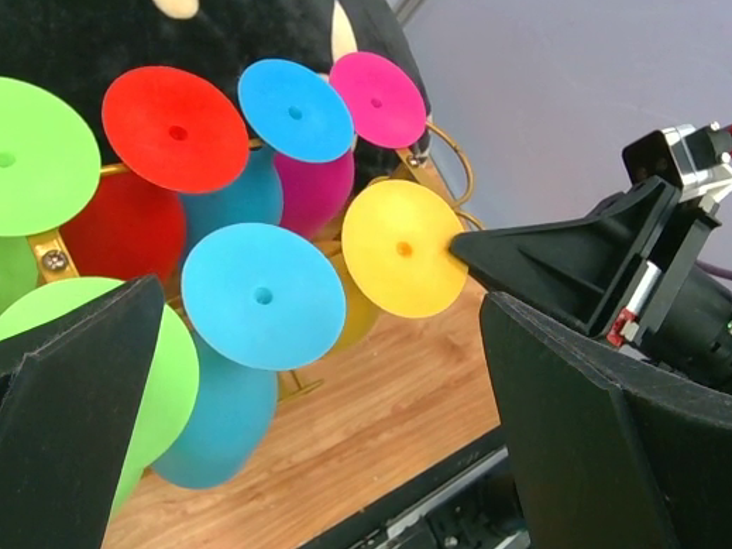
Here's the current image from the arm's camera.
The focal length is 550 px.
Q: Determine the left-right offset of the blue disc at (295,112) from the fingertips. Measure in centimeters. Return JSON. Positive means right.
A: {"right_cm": -1.9}
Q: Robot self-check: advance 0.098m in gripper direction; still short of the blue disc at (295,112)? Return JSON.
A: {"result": true}
